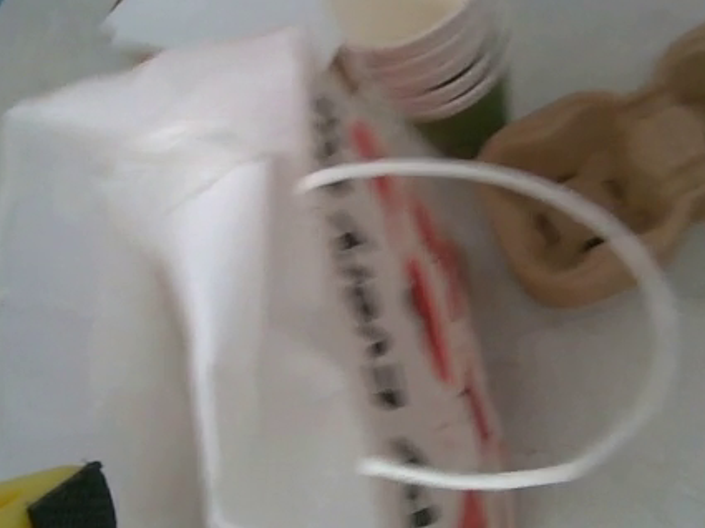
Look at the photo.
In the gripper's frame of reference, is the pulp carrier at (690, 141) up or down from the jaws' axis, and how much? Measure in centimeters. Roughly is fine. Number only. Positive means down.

3

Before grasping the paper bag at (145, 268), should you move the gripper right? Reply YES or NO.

NO

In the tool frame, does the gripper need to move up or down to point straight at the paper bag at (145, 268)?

down

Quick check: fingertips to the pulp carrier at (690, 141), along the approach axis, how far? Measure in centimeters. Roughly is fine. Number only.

27

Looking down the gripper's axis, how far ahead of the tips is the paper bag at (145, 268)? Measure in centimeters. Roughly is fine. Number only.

19

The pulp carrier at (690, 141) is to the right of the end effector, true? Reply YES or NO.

YES

